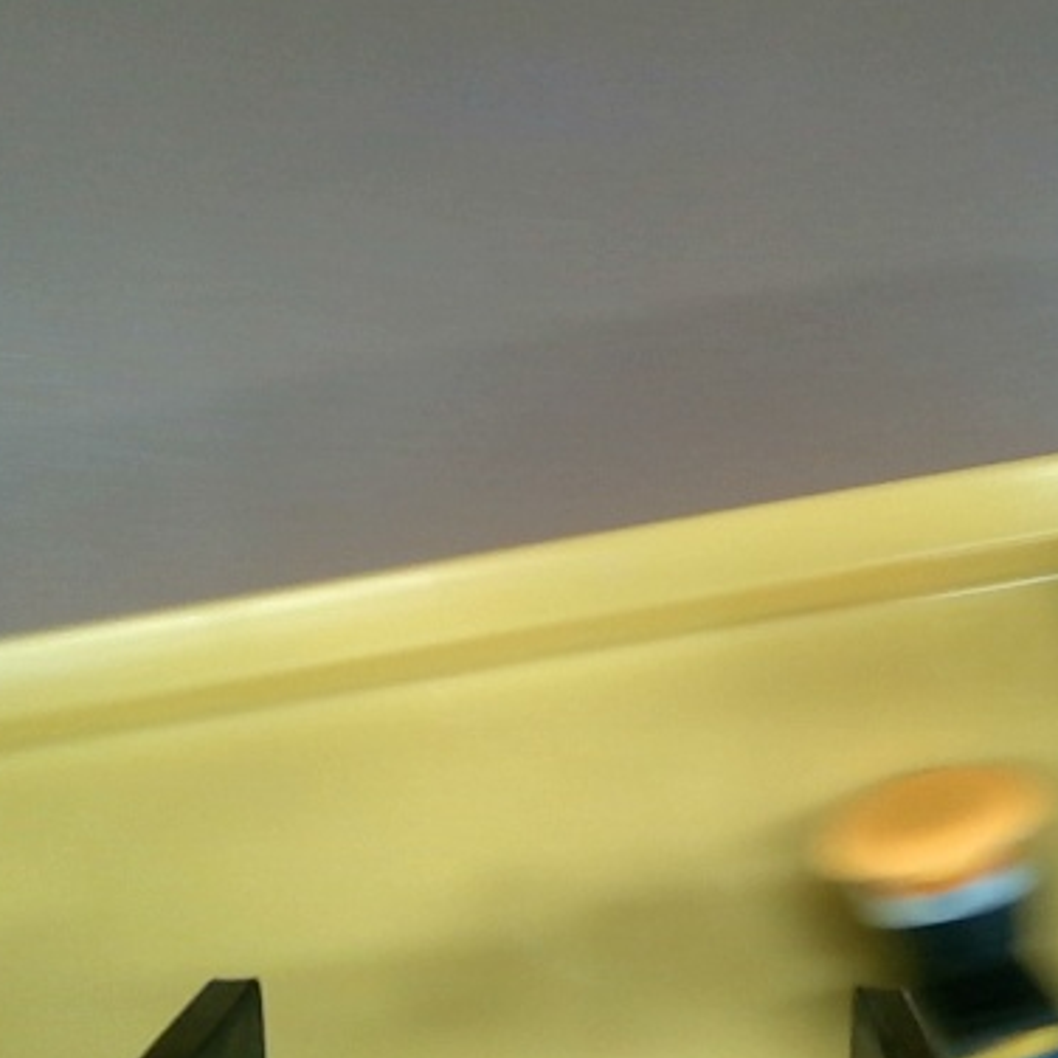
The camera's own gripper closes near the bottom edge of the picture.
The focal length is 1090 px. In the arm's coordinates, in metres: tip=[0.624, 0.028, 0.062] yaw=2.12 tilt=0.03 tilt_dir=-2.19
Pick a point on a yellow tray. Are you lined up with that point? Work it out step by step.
Yellow tray: pixel (493, 806)
Spot straight below the gripper: (589, 886)
Error right in the image ~ -0.019 m
Error up in the image ~ 0.017 m
Image right, in the arm's axes = (cos(yaw), sin(yaw)) = (cos(2.12), sin(2.12)) = (-0.522, 0.853)
Image up, in the arm's axes = (-sin(yaw), cos(yaw)) = (-0.853, -0.522)
Move = error right * image right + error up * image up = -0.019 * (-0.522, 0.853) + 0.017 * (-0.853, -0.522) = (-0.005, -0.025) m
New position = tip + move = (0.624, 0.028) + (-0.005, -0.025) = (0.619, 0.003) m
Distance to move = sqrt((-0.005)**2 + (-0.025)**2) = 0.025 m
Lined up (within 0.02 m)? 0.025 >= 0.02, so no
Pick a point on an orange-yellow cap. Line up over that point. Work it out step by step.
Orange-yellow cap: pixel (935, 831)
Spot straight below the gripper: (589, 886)
Error right in the image ~ 0.066 m
Error up in the image ~ 0.017 m
Image right, in the arm's axes = (cos(yaw), sin(yaw)) = (cos(2.12), sin(2.12)) = (-0.522, 0.853)
Image up, in the arm's axes = (-sin(yaw), cos(yaw)) = (-0.853, -0.522)
Move = error right * image right + error up * image up = 0.066 * (-0.522, 0.853) + 0.017 * (-0.853, -0.522) = (-0.049, 0.047) m
New position = tip + move = (0.624, 0.028) + (-0.049, 0.047) = (0.575, 0.075) m
Distance to move = sqrt((-0.049)**2 + 0.047**2) = 0.068 m
Lined up before the move (within 0.02 m)? 0.068 >= 0.02, so no
